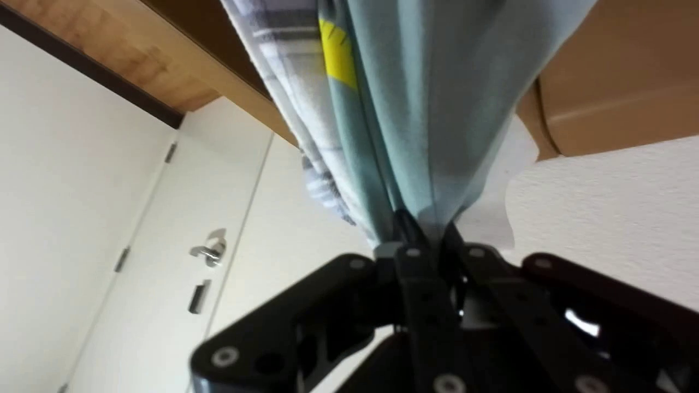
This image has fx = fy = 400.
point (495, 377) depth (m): 0.08
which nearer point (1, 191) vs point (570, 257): point (570, 257)
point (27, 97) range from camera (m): 1.79
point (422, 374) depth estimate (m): 0.07
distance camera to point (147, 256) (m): 1.68
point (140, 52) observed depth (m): 1.93
